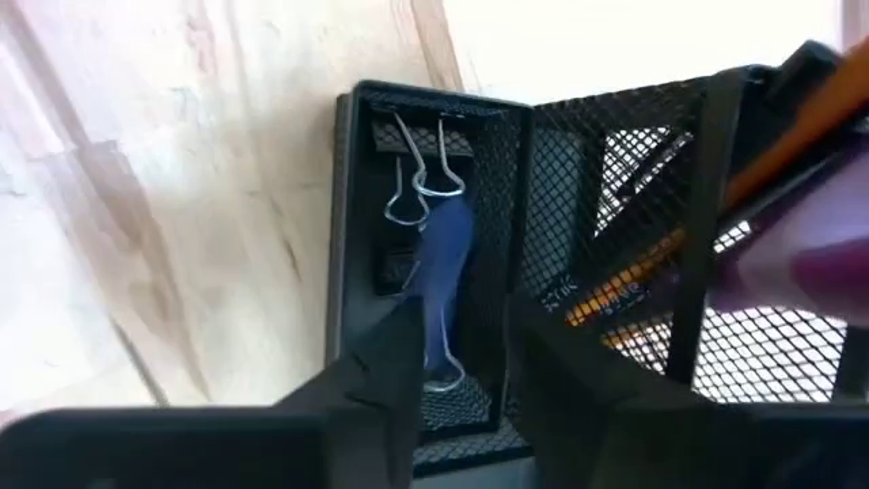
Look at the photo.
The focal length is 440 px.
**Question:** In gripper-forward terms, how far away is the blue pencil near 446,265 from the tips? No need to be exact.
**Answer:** 0.04 m

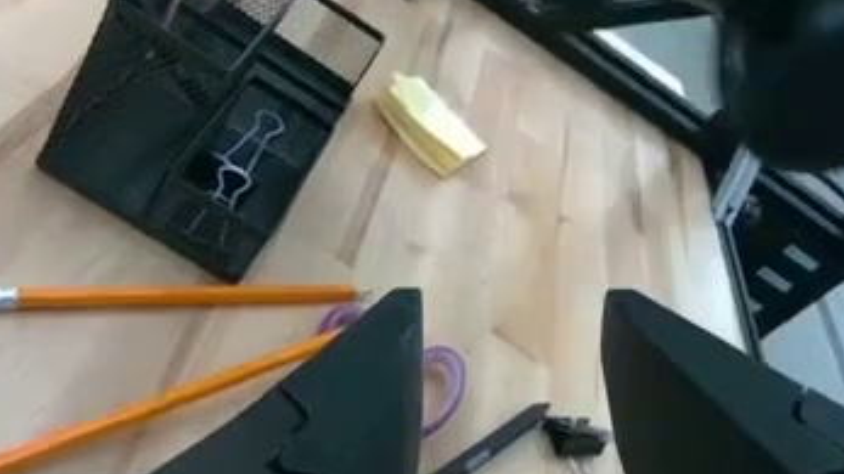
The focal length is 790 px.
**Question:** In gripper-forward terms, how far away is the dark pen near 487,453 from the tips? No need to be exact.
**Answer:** 0.18 m

